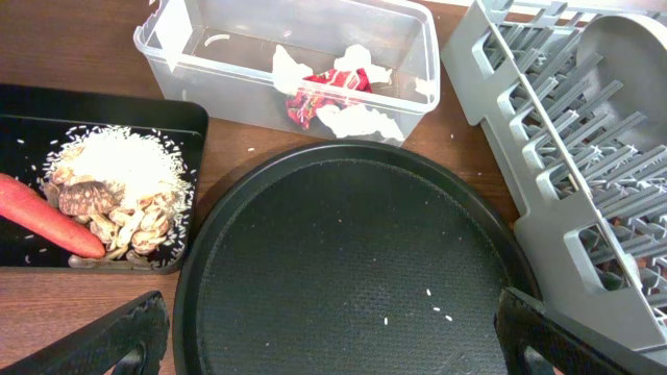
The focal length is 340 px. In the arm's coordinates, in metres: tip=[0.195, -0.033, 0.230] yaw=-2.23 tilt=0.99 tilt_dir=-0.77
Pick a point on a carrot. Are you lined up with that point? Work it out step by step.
Carrot: at (26, 208)
Spot straight below the gripper: (283, 357)
Error right in the picture ≈ -0.228 m
Error up in the picture ≈ 0.105 m
Picture right, in the arm's axes = (cos(yaw), sin(yaw)) = (cos(-2.23), sin(-2.23)) = (-0.612, -0.790)
Picture up, in the arm's axes = (-sin(yaw), cos(yaw)) = (0.790, -0.612)
Move = error right × picture right + error up × picture up = -0.228 × (-0.612, -0.790) + 0.105 × (0.790, -0.612) = (0.222, 0.116) m
New position = tip + move = (0.195, -0.033) + (0.222, 0.116) = (0.417, 0.083) m
Distance to move = √(0.222² + 0.116²) = 0.250 m
Lined up (within 0.02 m)? 0.250 ≥ 0.02, so no
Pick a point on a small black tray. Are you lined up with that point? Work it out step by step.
Small black tray: at (47, 115)
Spot straight below the gripper: (283, 357)
Error right in the picture ≈ -0.272 m
Error up in the picture ≈ 0.225 m
Picture right, in the arm's axes = (cos(yaw), sin(yaw)) = (cos(-2.23), sin(-2.23)) = (-0.612, -0.790)
Picture up, in the arm's axes = (-sin(yaw), cos(yaw)) = (0.790, -0.612)
Move = error right × picture right + error up × picture up = -0.272 × (-0.612, -0.790) + 0.225 × (0.790, -0.612) = (0.344, 0.077) m
New position = tip + move = (0.195, -0.033) + (0.344, 0.077) = (0.539, 0.044) m
Distance to move = √(0.344² + 0.077²) = 0.353 m
Lined up (within 0.02 m)? 0.353 ≥ 0.02, so no
